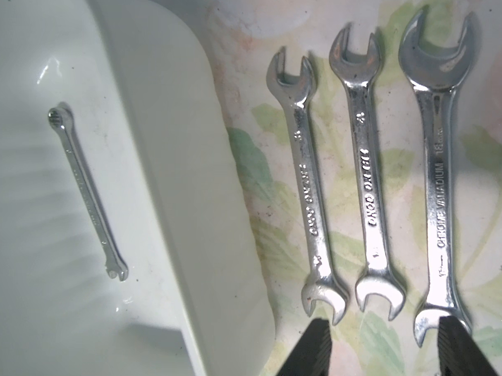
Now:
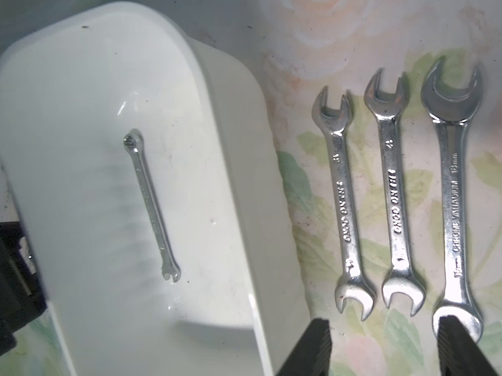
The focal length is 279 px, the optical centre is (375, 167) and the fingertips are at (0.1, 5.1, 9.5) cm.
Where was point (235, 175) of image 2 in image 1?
[153, 156]
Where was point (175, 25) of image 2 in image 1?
out of view
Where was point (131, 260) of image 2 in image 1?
[66, 257]
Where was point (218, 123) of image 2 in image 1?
[124, 87]
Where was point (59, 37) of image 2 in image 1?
out of view
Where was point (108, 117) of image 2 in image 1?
[25, 87]
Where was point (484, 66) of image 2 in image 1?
[478, 17]
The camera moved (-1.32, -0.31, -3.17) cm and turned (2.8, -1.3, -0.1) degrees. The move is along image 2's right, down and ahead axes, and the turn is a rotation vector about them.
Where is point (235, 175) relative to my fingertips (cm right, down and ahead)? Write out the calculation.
Match in image 1: (153, 156)
Lens distortion: small
Without the rotation = (153, 156) rotated by (-2.8, 1.3, 0.1) degrees = (163, 169)
Disparity in x = 163 − 235 = -72 px
Pixels from centre = 163 − 375 = -212 px
Depth = (focal length × move right − pixels from centre × move ahead) ÷ disparity = (279 × (-1.32) − (-212) × (-3.17)) ÷ (-72) = (-368.28 − 672.04) ÷ (-72) = -1040.32 ÷ (-72) = 14.4 cm
Right of the camera = (x − centre x) × depth ÷ focal length = (235 − 375) × 14.4 ÷ 279 = -7.2 cm
Down from the camera = (y − centre y) × depth ÷ focal length = (175 − 167) × 14.4 ÷ 279 = 0.4 cm
From the fingertips = (right, down, depth) − fingertips = (-7.2, 0.4, 14.4) − (0.1, 5.1, 9.5) = (-7.3, -4.7, 4.9) cm
Between the fingers? no
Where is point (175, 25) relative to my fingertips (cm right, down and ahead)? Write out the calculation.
Match in image 1: out of view, so can't triangulate
Estimated depth ≈ 13.8 cm
Right of the camera ≈ -9.9 cm
Down from the camera ≈ -6.6 cm
From the fingertips = (right, down, depth) − fingertips = (-9.9, -6.6, 13.8) − (0.1, 5.1, 9.5) = (-10.0, -11.7, 4.3) cm
Between the fingers? no
